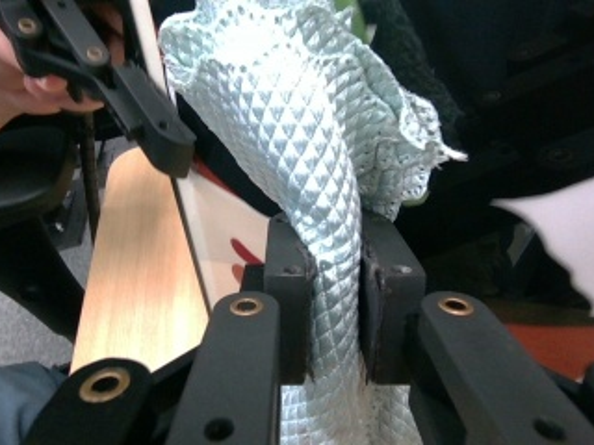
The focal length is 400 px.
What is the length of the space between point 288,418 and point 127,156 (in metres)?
0.381

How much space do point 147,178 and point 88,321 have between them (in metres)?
0.141

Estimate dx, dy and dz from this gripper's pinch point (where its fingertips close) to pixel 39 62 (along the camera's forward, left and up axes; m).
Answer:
(0.026, 0.098, 0.063)

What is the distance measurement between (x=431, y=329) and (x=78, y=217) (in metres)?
1.443

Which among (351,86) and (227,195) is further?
(227,195)

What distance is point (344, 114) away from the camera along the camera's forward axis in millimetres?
84

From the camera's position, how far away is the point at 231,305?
0.228ft

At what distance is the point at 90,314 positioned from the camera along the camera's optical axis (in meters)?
0.313

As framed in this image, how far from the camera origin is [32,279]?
0.383 metres

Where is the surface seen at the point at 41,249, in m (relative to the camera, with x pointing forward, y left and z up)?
(0.370, 0.237, -0.025)

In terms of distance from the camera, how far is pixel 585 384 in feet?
0.185

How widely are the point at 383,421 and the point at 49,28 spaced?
16.5cm

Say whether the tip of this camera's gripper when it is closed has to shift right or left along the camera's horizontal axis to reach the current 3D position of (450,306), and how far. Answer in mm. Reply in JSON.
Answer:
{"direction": "right", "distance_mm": 19}

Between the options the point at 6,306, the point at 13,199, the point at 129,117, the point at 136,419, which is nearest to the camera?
the point at 136,419

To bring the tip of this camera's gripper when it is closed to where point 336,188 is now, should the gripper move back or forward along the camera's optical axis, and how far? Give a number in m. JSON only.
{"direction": "back", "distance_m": 0.031}

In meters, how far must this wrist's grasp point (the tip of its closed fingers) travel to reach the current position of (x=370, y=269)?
0.033

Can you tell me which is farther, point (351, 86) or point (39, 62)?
point (39, 62)

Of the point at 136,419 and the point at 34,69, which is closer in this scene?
the point at 136,419

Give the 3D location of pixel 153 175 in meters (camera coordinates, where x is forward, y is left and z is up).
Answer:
(0.386, 0.138, 0.045)

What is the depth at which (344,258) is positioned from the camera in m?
0.083

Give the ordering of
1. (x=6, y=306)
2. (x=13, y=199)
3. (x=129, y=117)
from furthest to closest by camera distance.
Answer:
(x=6, y=306) > (x=13, y=199) > (x=129, y=117)

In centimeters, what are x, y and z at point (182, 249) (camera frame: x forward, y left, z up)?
(32.7, 9.3, -2.2)

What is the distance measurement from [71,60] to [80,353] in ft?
0.759

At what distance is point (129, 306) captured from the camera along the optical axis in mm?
308

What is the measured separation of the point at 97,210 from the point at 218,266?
9.63 inches

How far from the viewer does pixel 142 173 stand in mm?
391

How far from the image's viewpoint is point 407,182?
0.294 feet
